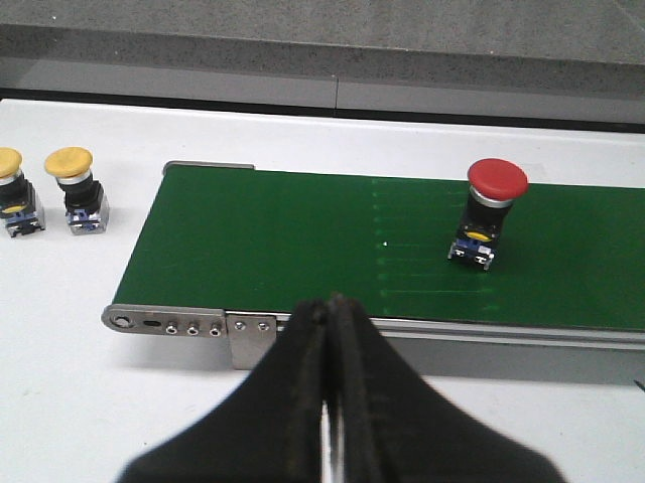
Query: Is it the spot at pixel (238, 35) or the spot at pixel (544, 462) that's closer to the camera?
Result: The spot at pixel (544, 462).
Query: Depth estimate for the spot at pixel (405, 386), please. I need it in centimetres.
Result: 7.9 cm.
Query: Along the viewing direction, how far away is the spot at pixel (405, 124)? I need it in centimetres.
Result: 62.0 cm.
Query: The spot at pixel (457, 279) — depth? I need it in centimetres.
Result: 35.5 cm.
